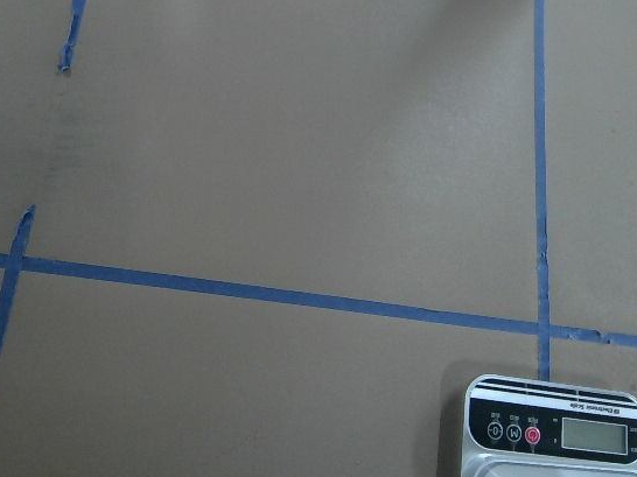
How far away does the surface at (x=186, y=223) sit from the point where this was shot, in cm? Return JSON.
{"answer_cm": 40}
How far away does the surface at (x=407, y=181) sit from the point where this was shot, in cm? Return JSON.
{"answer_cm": 44}
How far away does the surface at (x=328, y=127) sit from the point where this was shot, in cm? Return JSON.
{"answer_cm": 44}
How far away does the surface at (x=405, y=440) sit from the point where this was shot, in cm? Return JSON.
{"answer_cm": 40}
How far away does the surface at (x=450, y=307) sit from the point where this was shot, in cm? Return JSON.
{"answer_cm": 43}
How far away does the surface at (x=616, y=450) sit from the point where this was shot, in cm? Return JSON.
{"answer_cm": 41}
